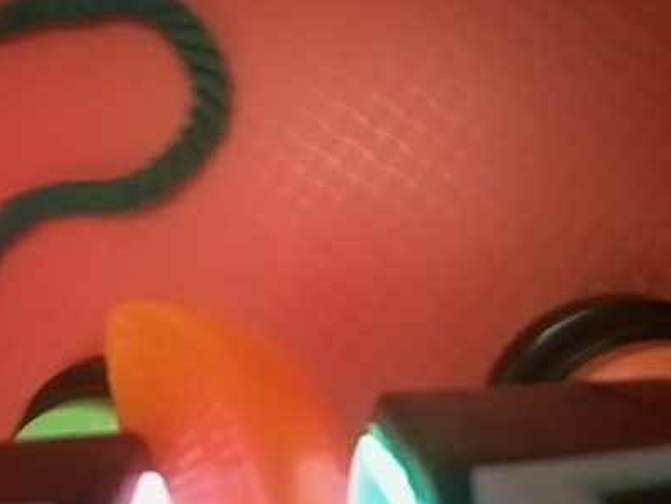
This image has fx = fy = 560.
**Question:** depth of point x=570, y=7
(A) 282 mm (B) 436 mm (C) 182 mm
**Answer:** C

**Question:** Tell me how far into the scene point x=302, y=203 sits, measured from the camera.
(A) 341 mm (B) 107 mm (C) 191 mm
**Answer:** C

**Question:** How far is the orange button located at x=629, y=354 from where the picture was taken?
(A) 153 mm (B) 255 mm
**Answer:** A

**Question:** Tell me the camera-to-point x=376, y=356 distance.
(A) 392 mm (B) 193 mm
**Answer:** B

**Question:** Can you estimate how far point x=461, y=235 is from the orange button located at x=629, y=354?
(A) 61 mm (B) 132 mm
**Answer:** A

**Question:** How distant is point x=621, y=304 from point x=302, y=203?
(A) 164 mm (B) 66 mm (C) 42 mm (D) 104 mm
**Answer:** D

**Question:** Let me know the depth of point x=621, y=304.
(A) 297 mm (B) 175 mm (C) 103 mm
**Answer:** B

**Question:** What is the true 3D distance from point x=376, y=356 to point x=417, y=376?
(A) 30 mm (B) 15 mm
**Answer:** B

